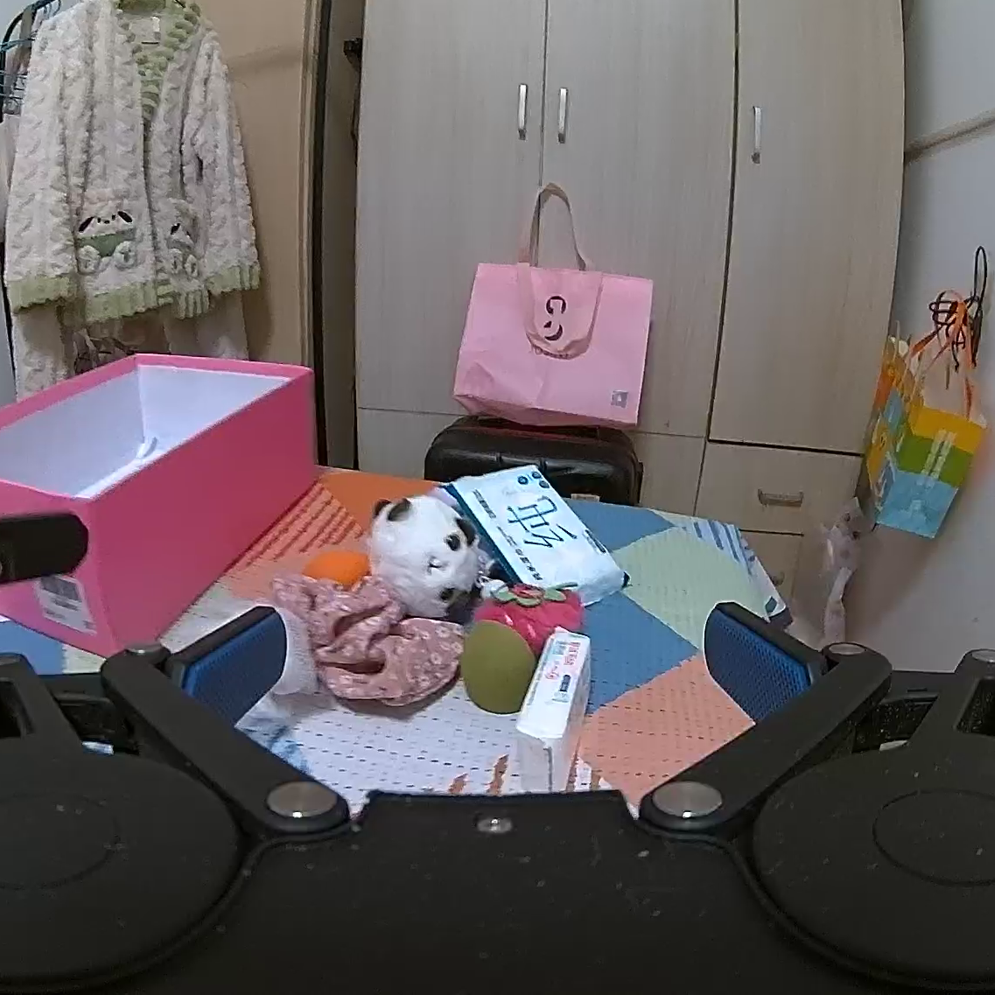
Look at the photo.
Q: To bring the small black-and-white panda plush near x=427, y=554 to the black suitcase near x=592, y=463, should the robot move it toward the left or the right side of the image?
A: right
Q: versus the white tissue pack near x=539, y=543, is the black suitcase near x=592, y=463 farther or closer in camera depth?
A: farther
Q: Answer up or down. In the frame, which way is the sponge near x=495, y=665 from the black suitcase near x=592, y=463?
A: down
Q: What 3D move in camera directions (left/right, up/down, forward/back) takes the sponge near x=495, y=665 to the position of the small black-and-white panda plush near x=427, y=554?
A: left 4.0 cm; up 5.0 cm; forward 5.7 cm
